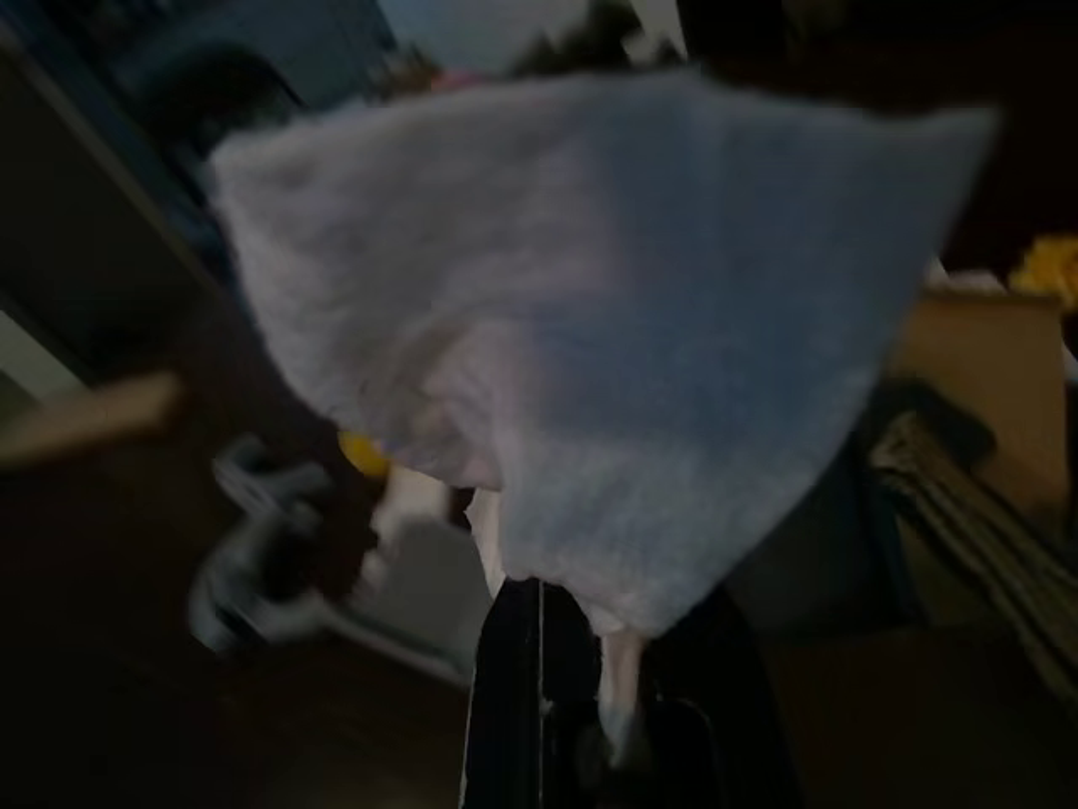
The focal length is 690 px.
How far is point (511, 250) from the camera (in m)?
0.06
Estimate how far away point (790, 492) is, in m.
0.06
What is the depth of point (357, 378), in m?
0.07
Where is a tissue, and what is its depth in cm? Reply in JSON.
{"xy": [573, 321], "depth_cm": 6.5}
